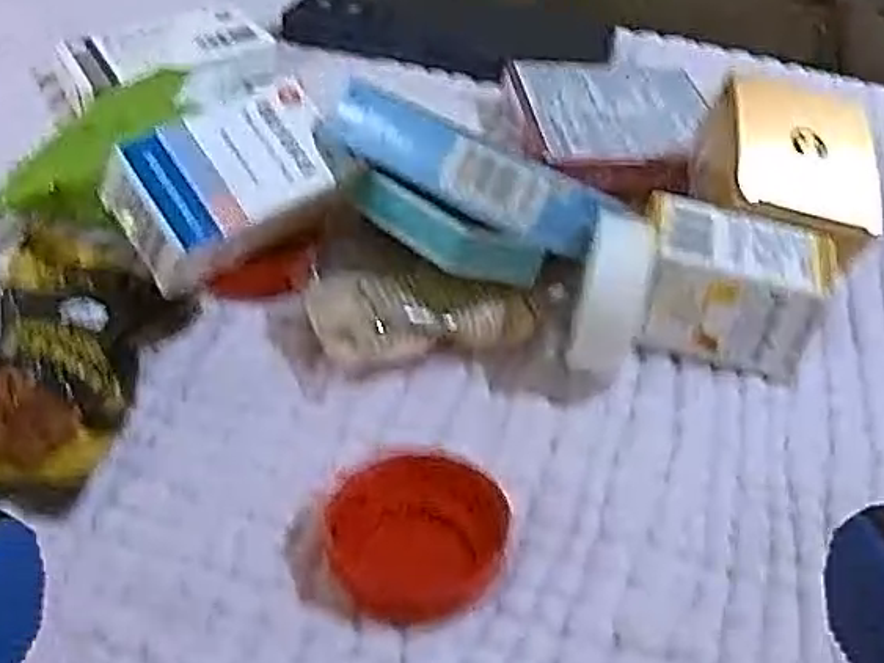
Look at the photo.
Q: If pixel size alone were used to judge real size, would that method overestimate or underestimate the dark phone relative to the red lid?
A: underestimate
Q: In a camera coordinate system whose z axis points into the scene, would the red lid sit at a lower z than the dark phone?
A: yes
